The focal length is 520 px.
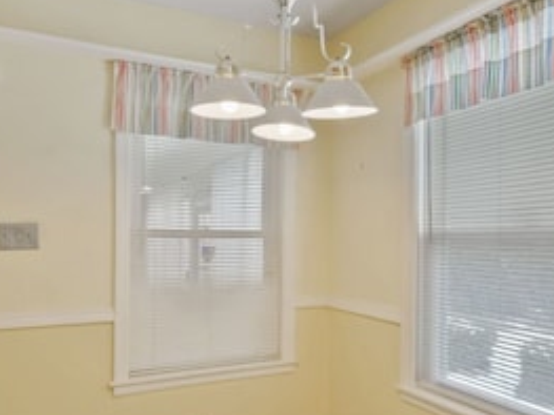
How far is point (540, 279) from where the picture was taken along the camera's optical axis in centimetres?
209

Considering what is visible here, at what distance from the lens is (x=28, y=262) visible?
8.49 feet

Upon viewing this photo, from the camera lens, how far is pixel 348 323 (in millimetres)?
3187

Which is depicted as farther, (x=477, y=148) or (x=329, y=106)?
(x=477, y=148)

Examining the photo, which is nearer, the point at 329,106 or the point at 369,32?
the point at 329,106

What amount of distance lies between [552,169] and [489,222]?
373 millimetres

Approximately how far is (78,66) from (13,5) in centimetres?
40

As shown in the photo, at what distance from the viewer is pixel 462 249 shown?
2.48 m

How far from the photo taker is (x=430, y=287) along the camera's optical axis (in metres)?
2.65

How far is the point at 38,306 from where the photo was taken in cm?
259

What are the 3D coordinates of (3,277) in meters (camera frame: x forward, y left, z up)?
(2.53, 1.33, -0.35)

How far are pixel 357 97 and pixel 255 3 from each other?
63.0 inches

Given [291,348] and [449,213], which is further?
[291,348]

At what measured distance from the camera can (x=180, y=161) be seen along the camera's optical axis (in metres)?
3.00

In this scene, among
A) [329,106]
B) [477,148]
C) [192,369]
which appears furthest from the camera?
[192,369]

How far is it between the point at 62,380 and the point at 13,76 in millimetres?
1519

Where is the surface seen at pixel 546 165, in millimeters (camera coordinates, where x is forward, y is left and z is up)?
(2098, -1074, 156)

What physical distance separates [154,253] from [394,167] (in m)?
1.40

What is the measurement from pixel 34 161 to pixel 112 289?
75 cm

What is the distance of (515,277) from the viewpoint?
221cm

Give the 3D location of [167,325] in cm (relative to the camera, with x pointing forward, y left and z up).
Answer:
(292, 62, -68)

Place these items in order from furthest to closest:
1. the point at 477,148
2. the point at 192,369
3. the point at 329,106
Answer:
the point at 192,369 → the point at 477,148 → the point at 329,106

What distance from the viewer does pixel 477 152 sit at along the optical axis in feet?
7.98
